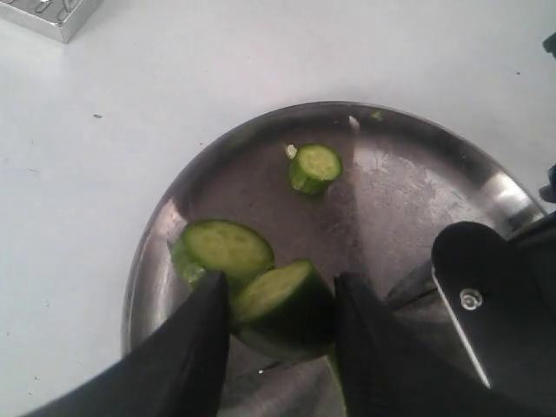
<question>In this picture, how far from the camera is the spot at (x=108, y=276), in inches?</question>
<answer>8.4 inches</answer>
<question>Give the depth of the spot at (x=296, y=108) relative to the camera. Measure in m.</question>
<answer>0.278 meters</answer>
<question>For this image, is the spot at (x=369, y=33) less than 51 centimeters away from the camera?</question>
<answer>yes</answer>
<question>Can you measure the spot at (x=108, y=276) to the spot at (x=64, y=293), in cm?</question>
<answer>2.0 centimeters</answer>
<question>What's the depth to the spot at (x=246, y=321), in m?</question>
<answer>0.089 meters</answer>
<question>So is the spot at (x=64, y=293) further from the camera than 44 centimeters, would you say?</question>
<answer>no</answer>
